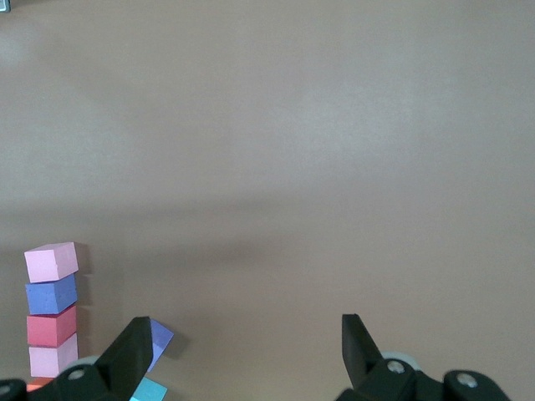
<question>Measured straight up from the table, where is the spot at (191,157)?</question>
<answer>roughly 0 mm</answer>
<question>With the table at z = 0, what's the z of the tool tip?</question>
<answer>roughly 472 mm</answer>
